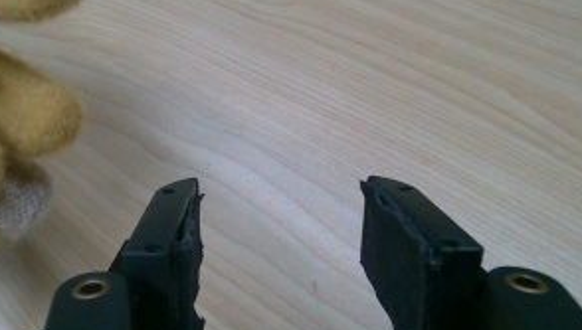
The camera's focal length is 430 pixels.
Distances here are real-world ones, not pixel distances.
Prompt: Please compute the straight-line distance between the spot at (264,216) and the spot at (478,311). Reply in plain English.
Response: The estimated distance from the spot at (478,311) to the spot at (264,216) is 11.9 centimeters.

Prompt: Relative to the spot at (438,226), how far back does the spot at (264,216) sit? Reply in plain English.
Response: The additional distance from the camera to the spot at (264,216), beyond the spot at (438,226), is 10.5 centimeters.

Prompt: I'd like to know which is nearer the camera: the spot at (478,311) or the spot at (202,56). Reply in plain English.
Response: The nearer to the camera, of the spot at (478,311) and the spot at (202,56), is the spot at (478,311).

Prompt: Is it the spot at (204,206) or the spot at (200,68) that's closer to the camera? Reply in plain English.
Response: In this photo, of the spot at (204,206) and the spot at (200,68), the one closer to the camera is the spot at (204,206).

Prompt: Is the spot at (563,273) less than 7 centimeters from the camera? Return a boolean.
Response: false

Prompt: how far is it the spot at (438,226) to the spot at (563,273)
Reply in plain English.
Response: The direct distance between the spot at (438,226) and the spot at (563,273) works out to 12.2 centimeters.

